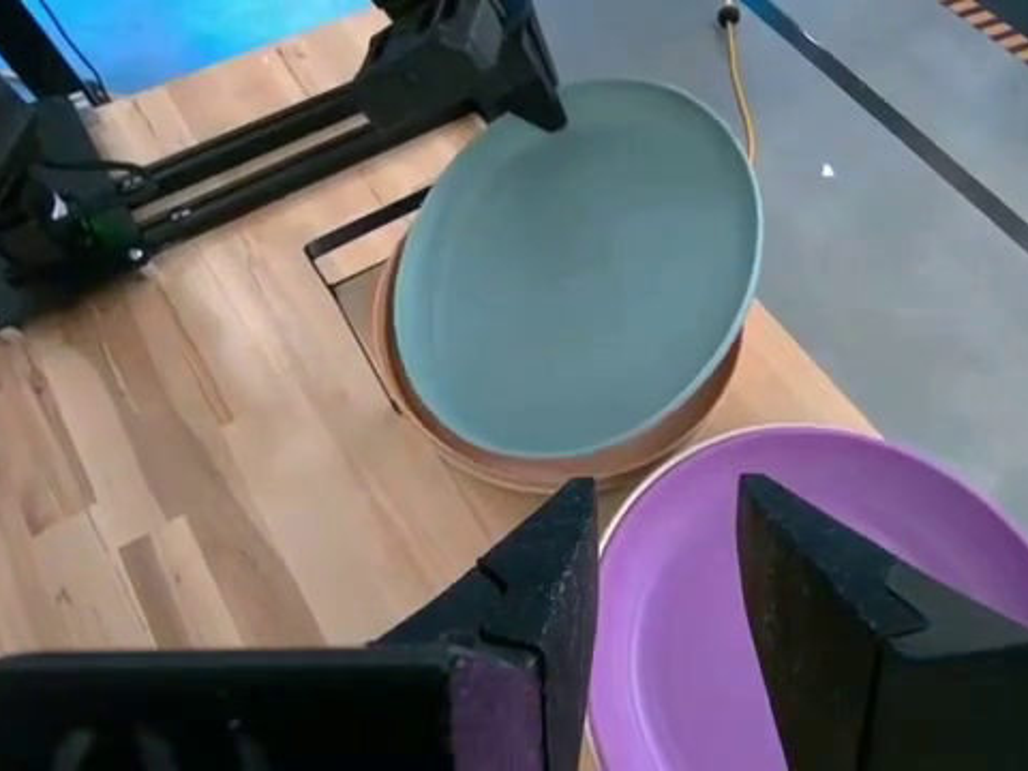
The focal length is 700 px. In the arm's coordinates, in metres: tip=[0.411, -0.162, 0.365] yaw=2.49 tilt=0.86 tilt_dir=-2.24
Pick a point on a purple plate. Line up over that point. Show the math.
Purple plate: pixel (675, 699)
Where the gripper would land: (621, 662)
Error right in the image: about 0.022 m
Error up in the image: about -0.014 m
Image right, in the arm's axes = (cos(yaw), sin(yaw)) = (cos(2.49), sin(2.49)) = (-0.795, 0.606)
Image up, in the arm's axes = (-sin(yaw), cos(yaw)) = (-0.606, -0.795)
Move = error right * image right + error up * image up = 0.022 * (-0.795, 0.606) + (-0.014) * (-0.606, -0.795) = (-0.009, 0.024) m
New position = tip + move = (0.411, -0.162) + (-0.009, 0.024) = (0.402, -0.138) m
Distance to move = sqrt((-0.009)^2 + 0.024^2) = 0.026 m
Lined up to begin with (within 0.02 m)? 0.026 >= 0.02, so no
